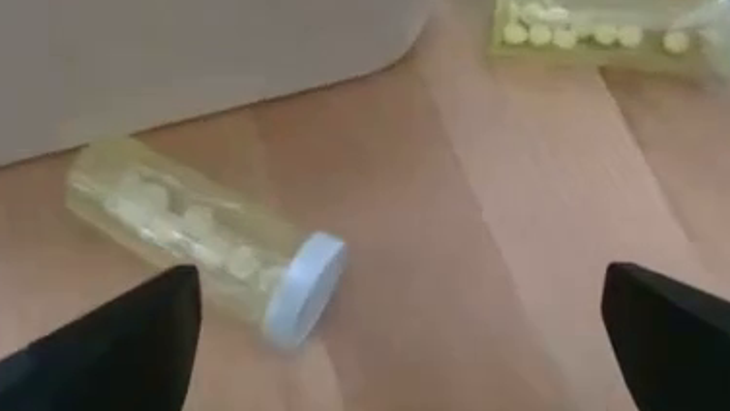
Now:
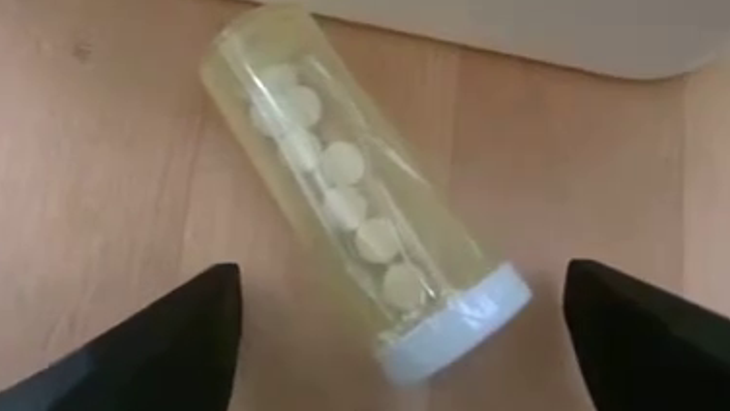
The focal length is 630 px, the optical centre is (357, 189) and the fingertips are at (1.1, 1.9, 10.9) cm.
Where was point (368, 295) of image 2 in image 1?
[248, 300]
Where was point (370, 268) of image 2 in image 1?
[242, 282]
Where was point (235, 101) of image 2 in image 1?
[106, 217]
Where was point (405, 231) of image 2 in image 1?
[254, 248]
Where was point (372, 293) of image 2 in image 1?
[248, 298]
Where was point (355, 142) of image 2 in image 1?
[199, 206]
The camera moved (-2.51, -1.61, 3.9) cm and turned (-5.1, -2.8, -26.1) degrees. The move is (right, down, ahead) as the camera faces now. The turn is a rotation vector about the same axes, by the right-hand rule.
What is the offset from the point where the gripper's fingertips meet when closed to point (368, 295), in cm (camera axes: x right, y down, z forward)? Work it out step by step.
In image 1: (248, 300)
Lens distortion: small
Without the rotation = (248, 300) rotated by (5.1, 2.8, 26.1) degrees = (255, 193)
Shift in x = 255 - 368 = -113 px
Pixels from centre = 255 - 357 = -102 px
Depth = (focal length × move right - pixels from centre × move ahead) / shift = (630 × (-2.51) - (-102) × 3.9) / (-113) = (-1581.3 - (-397.8)) / (-113) = -1183.5 / (-113) = 10.5 cm
Right of the camera = (x - centre x) × depth / focal length = (368 - 357) × 10.5 / 630 = 0.2 cm
Down from the camera = (y - centre y) × depth / focal length = (295 - 189) × 10.5 / 630 = 1.8 cm
Offset = (right, down, depth) - fingertips = (0.2, 1.8, 10.5) - (1.1, 1.9, 10.9) = (-0.9, -0.1, -0.4) cm
Between the fingers? yes
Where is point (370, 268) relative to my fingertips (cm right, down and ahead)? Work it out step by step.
In image 1: (242, 282)
Lens distortion: small
Without the rotation = (242, 282) rotated by (5.1, 2.8, 26.1) degrees = (257, 174)
Shift in x = 257 - 370 = -113 px
Pixels from centre = 257 - 357 = -100 px
Depth = (focal length × move right - pixels from centre × move ahead) / shift = (630 × (-2.51) - (-100) × 3.9) / (-113) = (-1581.3 - (-390)) / (-113) = -1191.3 / (-113) = 10.5 cm
Right of the camera = (x - centre x) × depth / focal length = (370 - 357) × 10.5 / 630 = 0.2 cm
Down from the camera = (y - centre y) × depth / focal length = (268 - 189) × 10.5 / 630 = 1.3 cm
Offset = (right, down, depth) - fingertips = (0.2, 1.3, 10.5) - (1.1, 1.9, 10.9) = (-0.9, -0.6, -0.4) cm
Between the fingers? yes
